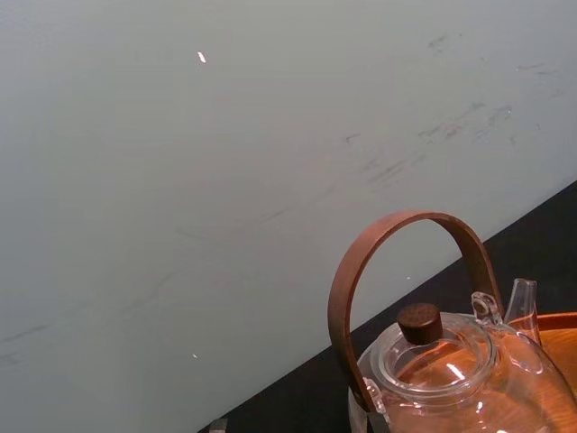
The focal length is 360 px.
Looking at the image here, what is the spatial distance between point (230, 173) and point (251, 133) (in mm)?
50

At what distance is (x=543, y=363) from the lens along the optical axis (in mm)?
182

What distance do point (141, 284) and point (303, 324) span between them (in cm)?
19.8

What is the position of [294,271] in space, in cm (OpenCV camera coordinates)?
(0.3, 6.5, 43.1)

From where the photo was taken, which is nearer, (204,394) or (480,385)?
(480,385)

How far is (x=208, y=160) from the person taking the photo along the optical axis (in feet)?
1.26

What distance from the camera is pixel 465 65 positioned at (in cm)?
44.8

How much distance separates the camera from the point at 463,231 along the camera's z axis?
0.668ft

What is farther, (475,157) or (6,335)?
(475,157)

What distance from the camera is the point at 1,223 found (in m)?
0.35

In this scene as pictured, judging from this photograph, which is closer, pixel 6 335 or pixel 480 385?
pixel 480 385

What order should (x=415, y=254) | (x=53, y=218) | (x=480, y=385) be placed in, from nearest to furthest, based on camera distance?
(x=480, y=385), (x=53, y=218), (x=415, y=254)

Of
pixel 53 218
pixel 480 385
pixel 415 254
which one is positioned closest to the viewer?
pixel 480 385

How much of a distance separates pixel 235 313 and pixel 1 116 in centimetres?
30.7

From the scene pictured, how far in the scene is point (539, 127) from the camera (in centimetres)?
49.9

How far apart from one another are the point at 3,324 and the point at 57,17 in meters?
0.31

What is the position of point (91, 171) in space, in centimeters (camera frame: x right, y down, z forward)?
(-20.2, -4.5, 35.8)

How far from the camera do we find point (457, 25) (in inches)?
17.06

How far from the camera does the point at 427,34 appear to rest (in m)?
0.43

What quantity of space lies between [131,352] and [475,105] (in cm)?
52.0

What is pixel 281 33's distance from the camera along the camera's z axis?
1.244 feet

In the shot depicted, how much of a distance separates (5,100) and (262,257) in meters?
0.29

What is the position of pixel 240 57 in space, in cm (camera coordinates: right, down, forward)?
(-5.4, -16.7, 37.2)
